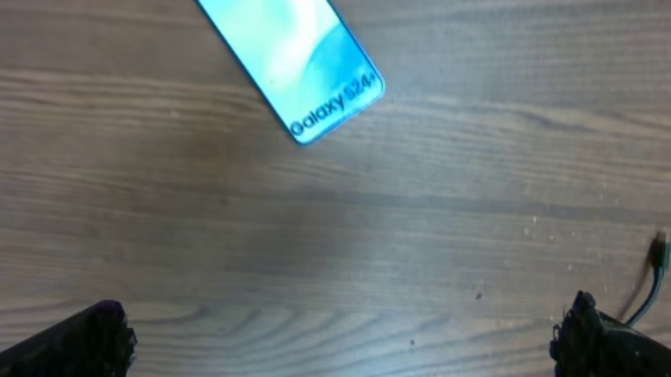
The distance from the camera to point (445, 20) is 31.6 cm.
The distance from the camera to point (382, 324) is 34.8 cm.
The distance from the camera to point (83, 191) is 32.9 cm.
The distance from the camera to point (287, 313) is 34.5 cm.
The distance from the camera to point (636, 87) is 32.5 cm.
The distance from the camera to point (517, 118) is 32.7 cm.
